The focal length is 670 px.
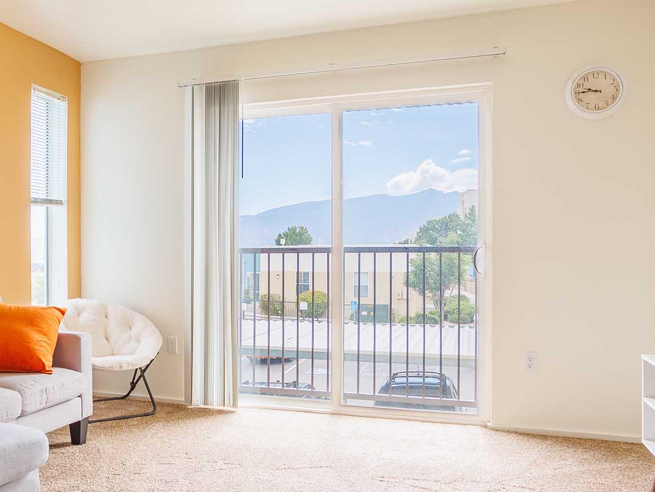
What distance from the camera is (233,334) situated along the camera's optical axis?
4508 mm

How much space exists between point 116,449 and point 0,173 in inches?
72.1

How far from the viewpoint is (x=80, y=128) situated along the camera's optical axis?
4.75 metres

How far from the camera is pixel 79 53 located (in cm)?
459

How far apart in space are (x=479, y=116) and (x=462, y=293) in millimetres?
1116

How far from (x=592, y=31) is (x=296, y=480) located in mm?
3002

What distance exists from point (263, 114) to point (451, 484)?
2.69 m

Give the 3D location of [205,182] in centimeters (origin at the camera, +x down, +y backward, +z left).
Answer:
(-44, -455, 85)

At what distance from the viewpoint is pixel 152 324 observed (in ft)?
14.7

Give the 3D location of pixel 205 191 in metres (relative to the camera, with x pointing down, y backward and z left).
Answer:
(-0.38, -4.55, 0.85)

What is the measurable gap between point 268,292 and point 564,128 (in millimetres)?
2107

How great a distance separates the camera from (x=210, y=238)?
4524 millimetres

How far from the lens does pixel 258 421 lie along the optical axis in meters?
4.21

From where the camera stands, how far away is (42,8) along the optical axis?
3683 millimetres

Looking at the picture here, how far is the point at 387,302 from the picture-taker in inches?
181

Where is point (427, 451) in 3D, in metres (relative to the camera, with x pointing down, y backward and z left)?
(1.09, -3.77, -0.50)

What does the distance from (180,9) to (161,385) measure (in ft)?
8.41

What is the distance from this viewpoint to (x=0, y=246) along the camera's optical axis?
3.86 metres
